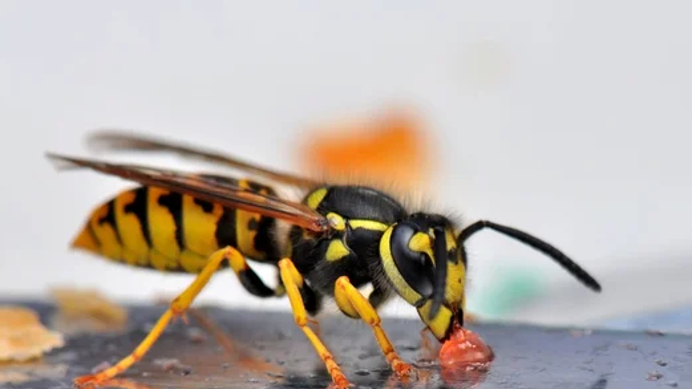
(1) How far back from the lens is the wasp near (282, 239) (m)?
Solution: 0.060 metres
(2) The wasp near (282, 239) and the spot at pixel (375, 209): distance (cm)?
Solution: 0.5 centimetres
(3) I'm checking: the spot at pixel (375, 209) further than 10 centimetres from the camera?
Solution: no
